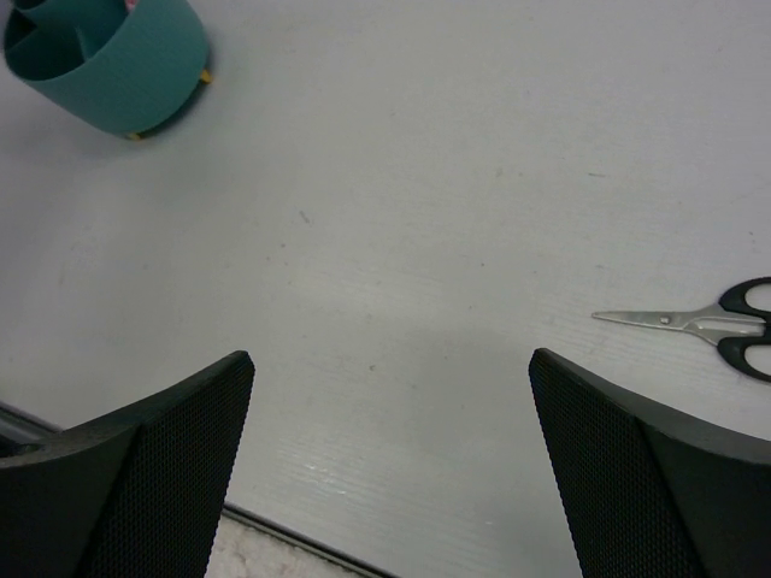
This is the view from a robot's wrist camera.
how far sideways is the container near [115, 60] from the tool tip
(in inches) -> 8.5 to the left
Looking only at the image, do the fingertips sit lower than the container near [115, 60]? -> yes
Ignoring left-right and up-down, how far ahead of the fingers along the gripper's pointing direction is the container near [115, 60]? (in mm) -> 288
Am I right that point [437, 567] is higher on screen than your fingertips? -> no
